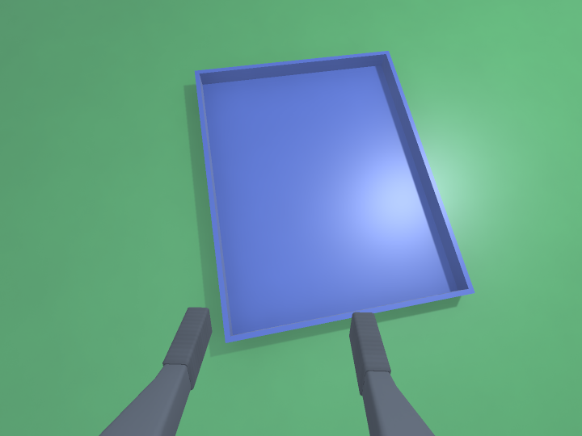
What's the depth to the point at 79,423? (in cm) Approximately 22.8 cm.
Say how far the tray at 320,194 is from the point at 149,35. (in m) Best guess: 0.267 m.
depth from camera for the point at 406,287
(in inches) I'd say 10.6 in.
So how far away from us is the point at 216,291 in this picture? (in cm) Looks like 26.2 cm.
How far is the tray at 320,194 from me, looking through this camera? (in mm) 292 mm.
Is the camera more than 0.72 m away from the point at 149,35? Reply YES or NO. NO
